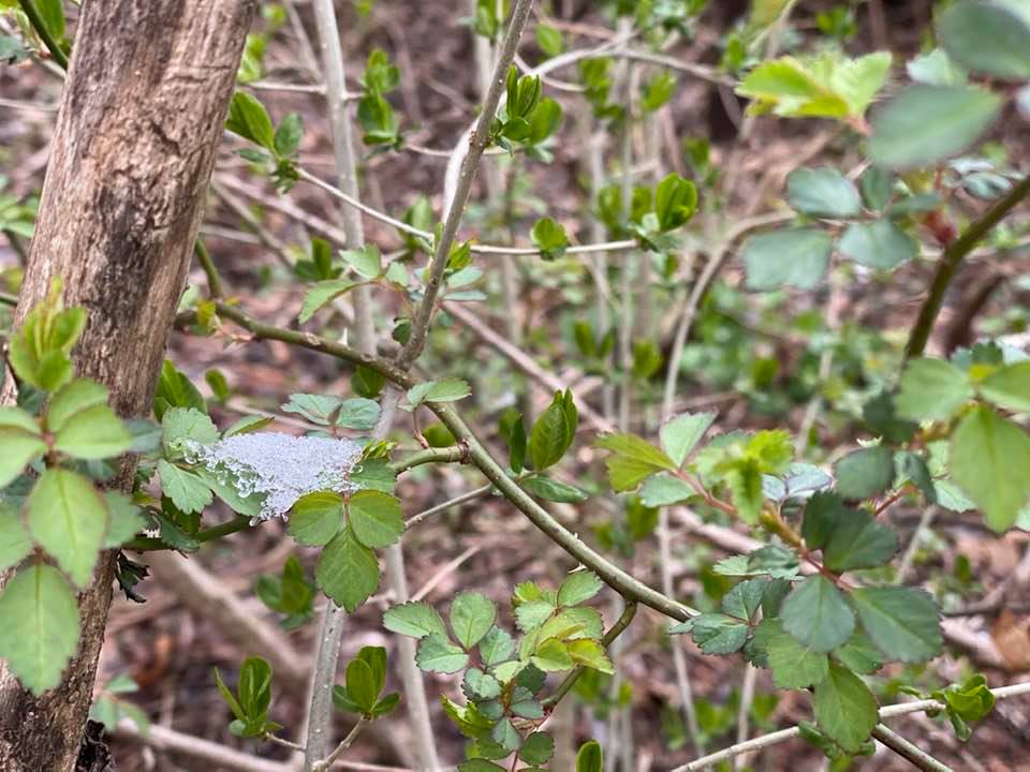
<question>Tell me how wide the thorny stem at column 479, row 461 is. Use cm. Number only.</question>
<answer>0.5</answer>
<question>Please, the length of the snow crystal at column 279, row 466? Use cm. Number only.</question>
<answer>5.0</answer>
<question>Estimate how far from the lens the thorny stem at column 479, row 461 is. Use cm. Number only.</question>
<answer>45.7</answer>
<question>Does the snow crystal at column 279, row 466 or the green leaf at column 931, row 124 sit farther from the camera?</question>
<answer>snow crystal</answer>
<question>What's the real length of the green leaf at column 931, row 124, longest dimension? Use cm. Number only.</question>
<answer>3.1</answer>
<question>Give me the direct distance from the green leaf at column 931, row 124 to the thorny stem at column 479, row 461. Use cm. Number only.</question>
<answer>18.5</answer>
